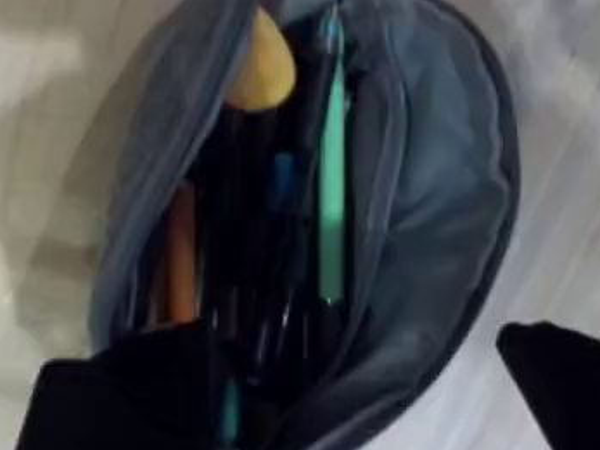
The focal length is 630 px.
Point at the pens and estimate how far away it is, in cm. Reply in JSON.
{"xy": [332, 177], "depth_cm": 24.7}
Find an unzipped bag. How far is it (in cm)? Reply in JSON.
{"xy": [426, 196], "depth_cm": 22.7}
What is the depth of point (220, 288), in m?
0.24
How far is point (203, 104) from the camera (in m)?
0.19
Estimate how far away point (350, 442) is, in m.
0.22
